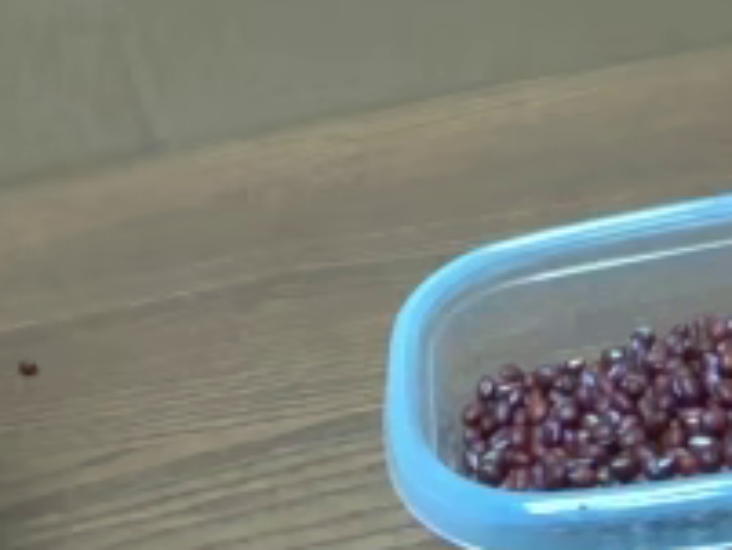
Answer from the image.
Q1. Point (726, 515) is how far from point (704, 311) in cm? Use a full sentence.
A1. Going straight from point (704, 311) to point (726, 515) covers 10.4 centimeters.

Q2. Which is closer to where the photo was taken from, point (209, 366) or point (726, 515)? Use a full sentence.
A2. Measured from the camera, the closer of point (209, 366) and point (726, 515) is point (726, 515).

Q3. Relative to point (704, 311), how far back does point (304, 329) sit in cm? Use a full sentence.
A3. Relative to point (704, 311), point (304, 329) is further back by 12.2 centimeters.

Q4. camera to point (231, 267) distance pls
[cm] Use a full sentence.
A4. Point (231, 267) appears at a camera distance of 51.8 centimeters.

